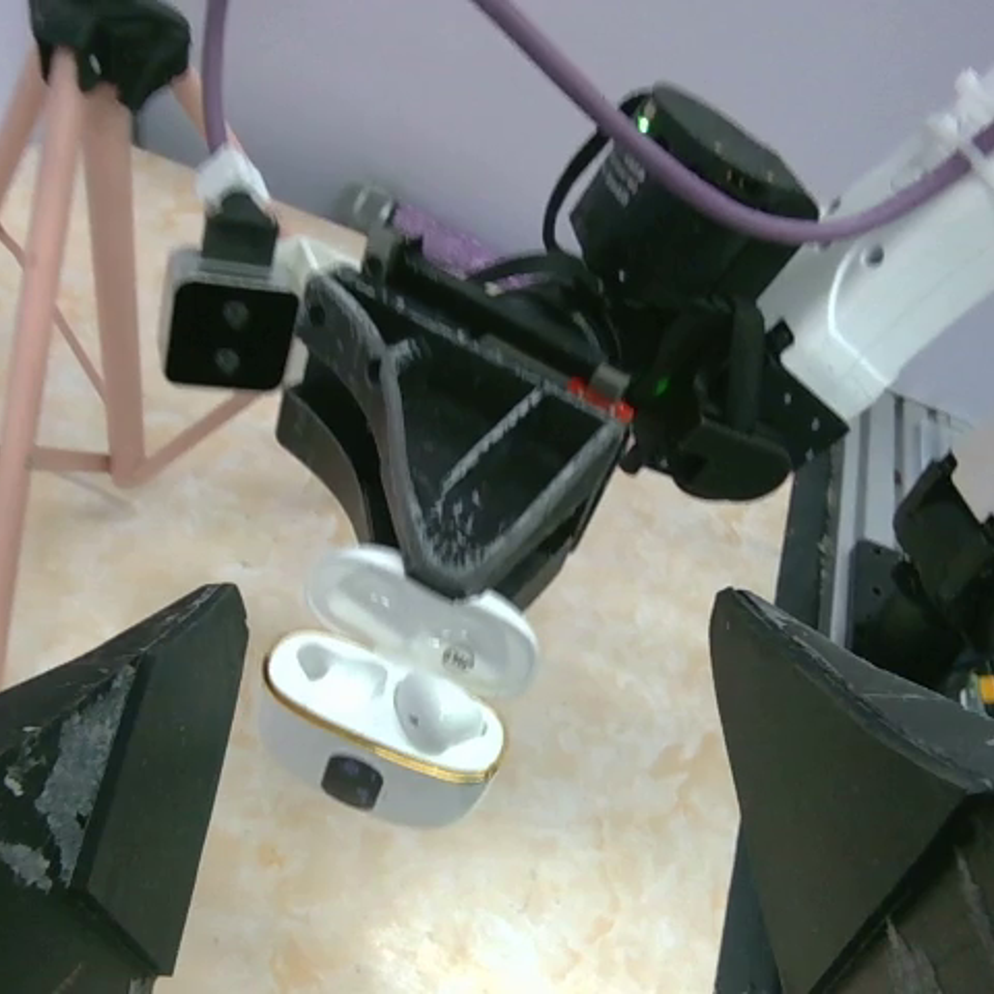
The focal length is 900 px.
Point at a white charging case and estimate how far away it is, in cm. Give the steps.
Position in the image: (336, 736)
Endpoints: (282, 640), (504, 733)
Size in pixels = √((504 − 282)² + (733 − 640)²) = 241 px
Real size ≈ 5.0 cm
Depth = focal length × real size / size in pixels = 900 × 5.0 / 241 = 18.7 cm
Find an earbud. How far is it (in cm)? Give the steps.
Position in the image: (440, 715)
Endpoints: (419, 673), (455, 745)
Size in pixels = √((455 − 419)² + (745 − 673)²) = 80 px
Real size ≈ 1.6 cm
Depth = focal length × real size / size in pixels = 900 × 1.6 / 80 = 18.0 cm
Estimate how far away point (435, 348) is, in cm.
25.1
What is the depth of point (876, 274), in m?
0.318
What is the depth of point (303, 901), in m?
0.393
